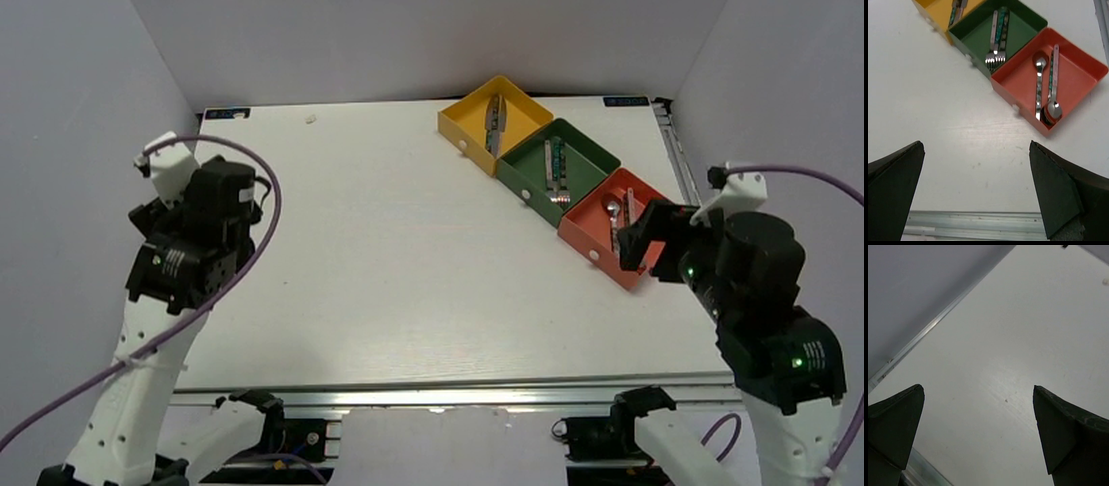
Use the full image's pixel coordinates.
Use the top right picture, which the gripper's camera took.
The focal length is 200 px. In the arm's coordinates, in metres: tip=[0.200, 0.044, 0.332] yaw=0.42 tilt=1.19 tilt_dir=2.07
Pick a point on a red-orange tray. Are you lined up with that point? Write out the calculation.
Red-orange tray: pixel (1078, 71)
Spot straight below the gripper: (1007, 170)
Offset right in the image: about 0.182 m
Offset up in the image: about 0.241 m
Image right, in the arm's axes = (cos(yaw), sin(yaw)) = (cos(0.42), sin(0.42)) = (0.913, 0.408)
Image up, in the arm's axes = (-sin(yaw), cos(yaw)) = (-0.408, 0.913)
Move = offset right * image right + offset up * image up = 0.182 * (0.913, 0.408) + 0.241 * (-0.408, 0.913) = (0.068, 0.294) m
New position = tip + move = (0.200, 0.044) + (0.068, 0.294) = (0.268, 0.338) m
Length of the move = sqrt(0.068^2 + 0.294^2) = 0.302 m
Lined up (within 0.02 m)? 0.302 >= 0.02, so no
